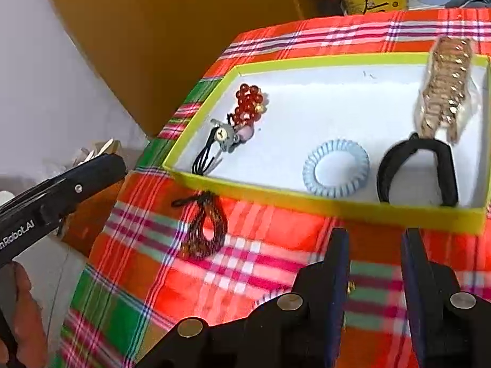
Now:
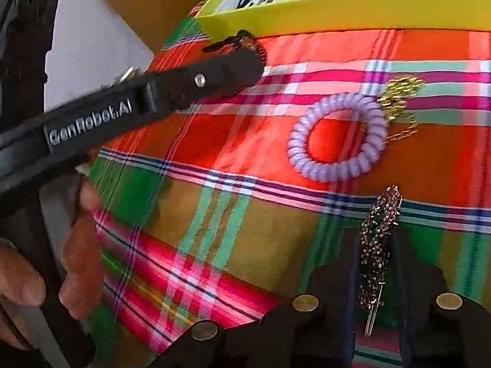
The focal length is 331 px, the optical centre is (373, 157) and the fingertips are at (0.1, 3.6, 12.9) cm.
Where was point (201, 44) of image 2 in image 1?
[170, 188]
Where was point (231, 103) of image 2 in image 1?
[198, 267]
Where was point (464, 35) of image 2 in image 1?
[398, 234]
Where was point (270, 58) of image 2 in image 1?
[230, 226]
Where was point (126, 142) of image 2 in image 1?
[110, 270]
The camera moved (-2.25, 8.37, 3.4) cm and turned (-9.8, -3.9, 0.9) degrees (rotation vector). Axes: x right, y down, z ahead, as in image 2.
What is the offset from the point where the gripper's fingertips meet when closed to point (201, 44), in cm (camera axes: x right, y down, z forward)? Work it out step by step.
In image 1: (170, 188)
Lens distortion: too large to triangulate
Depth: about 26.1 cm
Right of the camera: about -15.7 cm
Down from the camera: about -10.4 cm
From the fingertips = (right, down, depth) - fingertips = (-15.7, -10.4, 26.1) - (0.1, 3.6, 12.9) = (-15.8, -14.0, 13.2) cm
Is that point where the fingertips would close? no
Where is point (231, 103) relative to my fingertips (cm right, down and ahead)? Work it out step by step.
In image 1: (198, 267)
Lens distortion: too large to triangulate
Depth: about 20.6 cm
Right of the camera: about -9.6 cm
Down from the camera: about -3.6 cm
From the fingertips = (right, down, depth) - fingertips = (-9.6, -3.6, 20.6) - (0.1, 3.6, 12.9) = (-9.7, -7.2, 7.7) cm
Is that point where the fingertips would close? no
